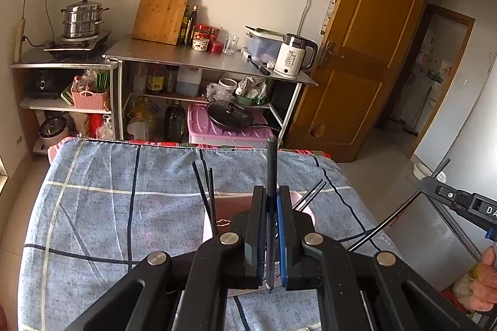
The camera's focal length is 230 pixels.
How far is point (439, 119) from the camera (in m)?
2.302
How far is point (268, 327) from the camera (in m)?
0.265
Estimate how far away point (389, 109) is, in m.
3.180
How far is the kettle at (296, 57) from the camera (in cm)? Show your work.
Real span ≈ 21.6 cm
Endpoints: (278, 52), (314, 62)
Span in the image = √((314 − 278)² + (62 − 52)²) = 37 px
Depth = focal length × real span ÷ span in the image = 230 × 21.6 ÷ 37 = 134.3 cm
